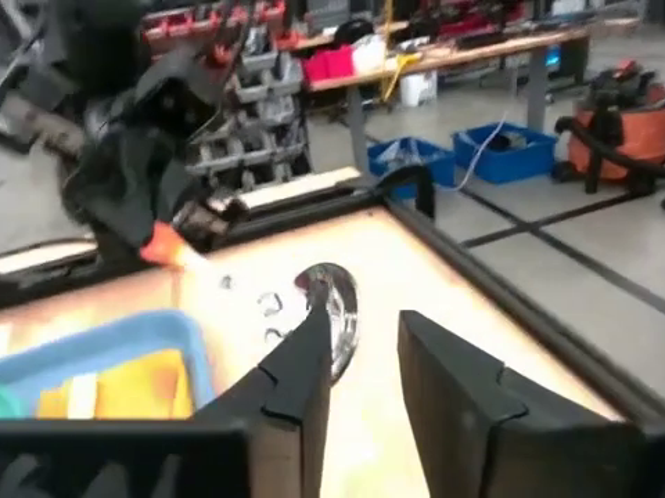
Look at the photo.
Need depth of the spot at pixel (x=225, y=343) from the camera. It's about 0.4 m away.
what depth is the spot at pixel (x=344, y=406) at 0.3 m, roughly.
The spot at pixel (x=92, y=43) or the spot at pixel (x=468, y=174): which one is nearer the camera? The spot at pixel (x=92, y=43).
